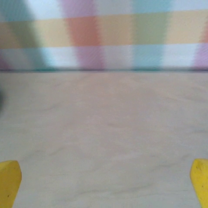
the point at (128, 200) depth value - 32.5 cm.
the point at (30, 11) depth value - 43.6 cm.
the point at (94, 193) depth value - 34.0 cm.
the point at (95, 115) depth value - 44.6 cm.
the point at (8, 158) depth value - 40.6 cm.
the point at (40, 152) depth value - 40.5 cm.
